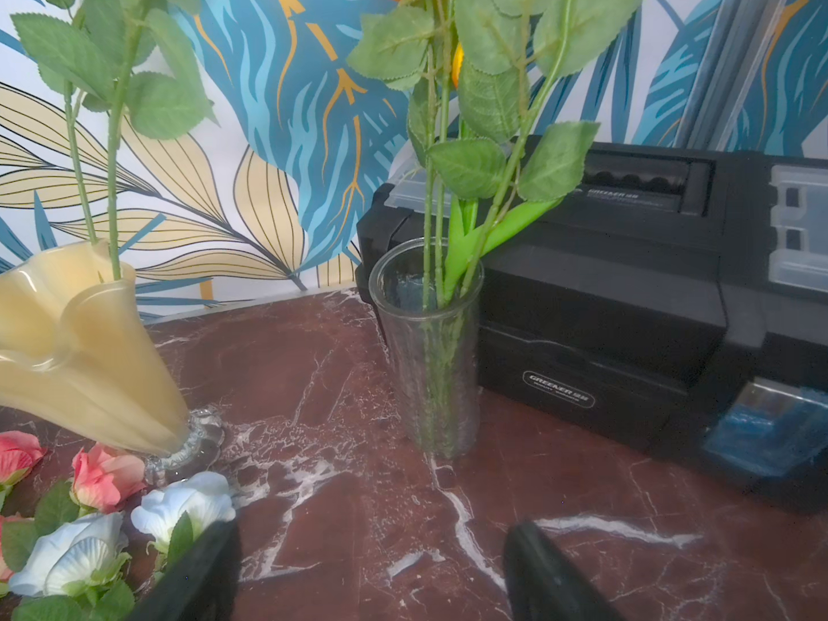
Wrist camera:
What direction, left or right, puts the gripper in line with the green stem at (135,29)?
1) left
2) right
1
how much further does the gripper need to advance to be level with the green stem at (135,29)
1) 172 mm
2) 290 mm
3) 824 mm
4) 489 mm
1
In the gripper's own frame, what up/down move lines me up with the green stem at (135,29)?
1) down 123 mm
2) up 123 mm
2
